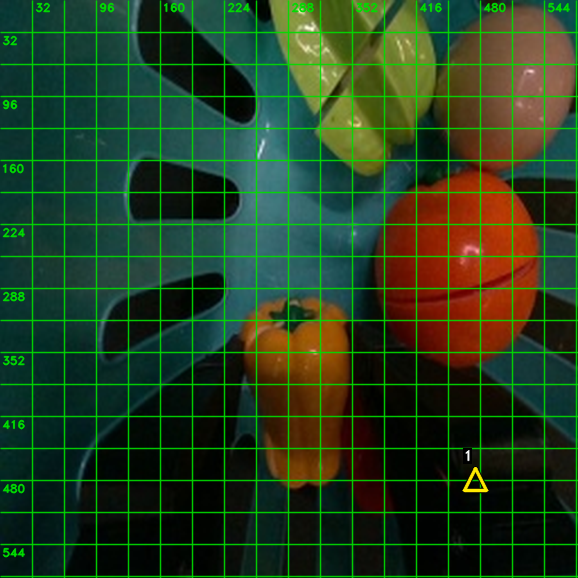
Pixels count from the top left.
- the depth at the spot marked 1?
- 7.1 centimeters
